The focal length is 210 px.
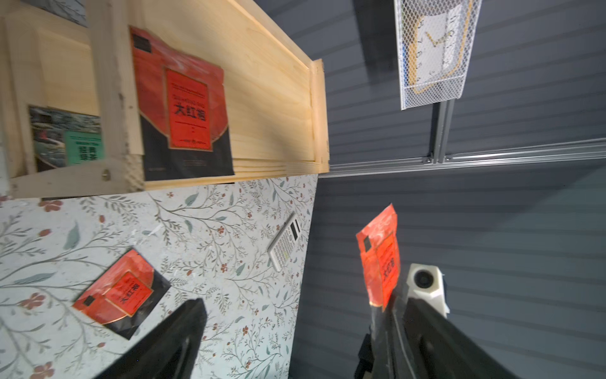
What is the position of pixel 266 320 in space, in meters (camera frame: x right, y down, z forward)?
(-0.096, 0.326, 0.563)

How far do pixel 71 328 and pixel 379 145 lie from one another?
819 millimetres

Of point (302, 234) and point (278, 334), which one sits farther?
point (302, 234)

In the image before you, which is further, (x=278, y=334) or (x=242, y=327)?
(x=278, y=334)

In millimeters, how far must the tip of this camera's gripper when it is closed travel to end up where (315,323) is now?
742

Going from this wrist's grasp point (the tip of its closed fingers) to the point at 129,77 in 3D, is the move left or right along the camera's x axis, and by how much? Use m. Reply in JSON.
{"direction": "left", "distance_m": 0.092}

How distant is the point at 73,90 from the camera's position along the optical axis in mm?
243

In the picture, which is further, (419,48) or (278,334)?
(278,334)

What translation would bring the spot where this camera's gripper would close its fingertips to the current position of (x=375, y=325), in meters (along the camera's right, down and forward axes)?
(0.060, 0.055, 0.080)

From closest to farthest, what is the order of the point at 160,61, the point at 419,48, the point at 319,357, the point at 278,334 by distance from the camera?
the point at 160,61 < the point at 419,48 < the point at 278,334 < the point at 319,357

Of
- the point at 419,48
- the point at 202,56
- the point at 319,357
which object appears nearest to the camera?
the point at 202,56

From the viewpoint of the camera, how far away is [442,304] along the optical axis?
0.803ft

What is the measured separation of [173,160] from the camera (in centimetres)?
14.3

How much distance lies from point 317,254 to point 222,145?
70.7 cm

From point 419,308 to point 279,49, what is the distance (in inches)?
11.79

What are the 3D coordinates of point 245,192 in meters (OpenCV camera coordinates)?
(-0.140, 0.007, 0.514)

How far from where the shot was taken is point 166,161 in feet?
0.454

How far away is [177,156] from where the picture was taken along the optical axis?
5.72 inches

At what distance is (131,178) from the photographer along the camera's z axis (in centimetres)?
11.3

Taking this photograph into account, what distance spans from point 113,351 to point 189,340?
320 mm

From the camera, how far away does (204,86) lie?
0.168m

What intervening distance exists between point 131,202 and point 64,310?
0.131 meters

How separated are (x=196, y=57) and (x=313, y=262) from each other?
2.486 ft

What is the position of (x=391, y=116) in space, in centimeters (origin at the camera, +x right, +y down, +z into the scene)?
(27.1, -20.7, 64.5)

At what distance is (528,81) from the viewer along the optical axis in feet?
1.572

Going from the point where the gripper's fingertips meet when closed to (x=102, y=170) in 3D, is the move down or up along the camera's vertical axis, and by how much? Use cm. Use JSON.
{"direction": "up", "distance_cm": 6.0}

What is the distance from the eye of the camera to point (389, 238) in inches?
6.78
